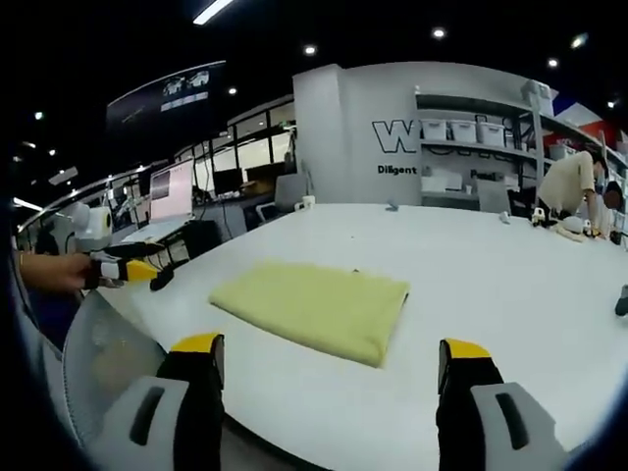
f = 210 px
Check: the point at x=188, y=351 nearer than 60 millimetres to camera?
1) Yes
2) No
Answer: 2) No
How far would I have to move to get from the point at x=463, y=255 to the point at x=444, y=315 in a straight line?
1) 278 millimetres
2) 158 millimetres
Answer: 1) 278 millimetres
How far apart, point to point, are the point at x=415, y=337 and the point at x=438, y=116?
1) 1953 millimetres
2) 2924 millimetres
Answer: 2) 2924 millimetres
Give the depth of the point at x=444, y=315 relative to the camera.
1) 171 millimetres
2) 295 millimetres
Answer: 2) 295 millimetres
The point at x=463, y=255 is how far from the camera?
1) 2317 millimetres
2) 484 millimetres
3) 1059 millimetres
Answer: 2) 484 millimetres
